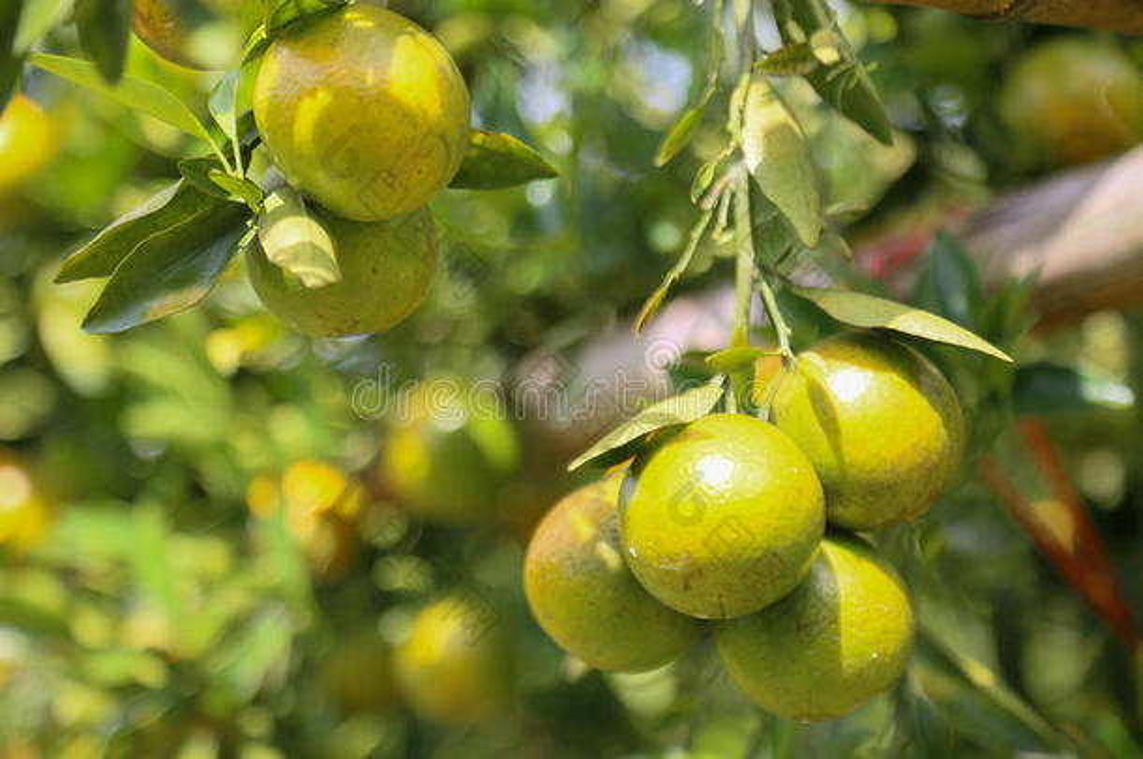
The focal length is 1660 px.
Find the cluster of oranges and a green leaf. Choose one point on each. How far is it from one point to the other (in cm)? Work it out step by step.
Cluster of oranges: at (761, 535), depth ≈ 47.0 cm
Green leaf: at (894, 319), depth ≈ 49.6 cm
Difference in the image plane ≈ 7.5 cm
Depth difference = 49.6 − 47.0 = 2.6 cm
Straight-line distance = √(difference in the image plane² + depth difference²) = √(7.5² + 2.6²) = 7.9 cm
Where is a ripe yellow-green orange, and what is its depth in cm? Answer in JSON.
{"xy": [722, 516], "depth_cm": 47.2}
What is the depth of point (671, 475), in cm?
47.9
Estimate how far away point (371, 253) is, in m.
0.492
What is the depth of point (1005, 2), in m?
0.516
